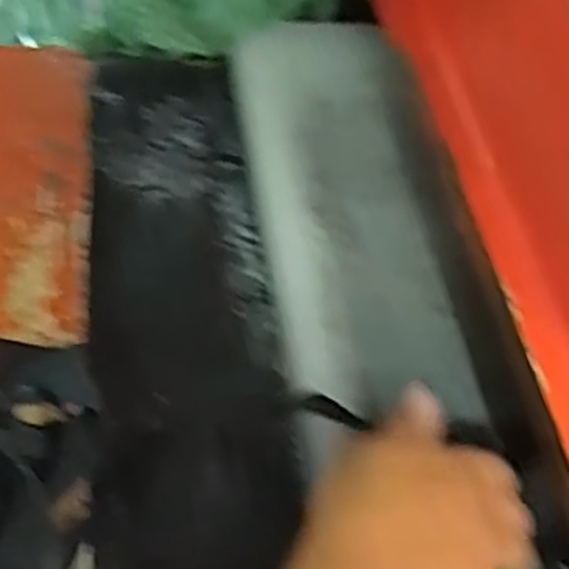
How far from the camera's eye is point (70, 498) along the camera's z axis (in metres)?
0.48

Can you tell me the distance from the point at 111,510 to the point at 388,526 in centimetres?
17.4

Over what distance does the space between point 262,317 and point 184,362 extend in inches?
3.03

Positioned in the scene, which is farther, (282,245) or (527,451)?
(282,245)

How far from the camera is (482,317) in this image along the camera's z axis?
0.60 m

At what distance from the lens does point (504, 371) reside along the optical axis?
1.899 feet

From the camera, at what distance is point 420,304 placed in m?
0.62

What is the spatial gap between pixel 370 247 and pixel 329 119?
12.0 centimetres

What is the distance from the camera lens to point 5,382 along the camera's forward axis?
49.5cm

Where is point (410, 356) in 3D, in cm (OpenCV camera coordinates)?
(8.0, 4.7, 59.0)

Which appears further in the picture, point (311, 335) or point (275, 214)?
point (275, 214)

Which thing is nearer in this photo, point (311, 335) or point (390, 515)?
point (390, 515)

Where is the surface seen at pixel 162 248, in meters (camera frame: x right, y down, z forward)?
(-0.091, -0.027, 0.646)

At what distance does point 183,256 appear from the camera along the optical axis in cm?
64.7

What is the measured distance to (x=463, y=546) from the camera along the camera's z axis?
443mm

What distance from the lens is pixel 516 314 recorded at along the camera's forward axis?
1.853 ft

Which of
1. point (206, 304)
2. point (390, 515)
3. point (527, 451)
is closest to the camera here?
point (390, 515)

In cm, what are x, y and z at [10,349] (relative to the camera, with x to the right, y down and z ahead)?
(-17.5, 4.2, 53.9)

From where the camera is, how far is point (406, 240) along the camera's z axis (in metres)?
0.65

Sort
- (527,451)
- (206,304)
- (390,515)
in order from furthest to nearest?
(206,304) > (527,451) > (390,515)

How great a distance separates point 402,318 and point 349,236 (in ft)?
0.26

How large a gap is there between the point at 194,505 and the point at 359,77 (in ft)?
1.22

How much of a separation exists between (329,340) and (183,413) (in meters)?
0.11
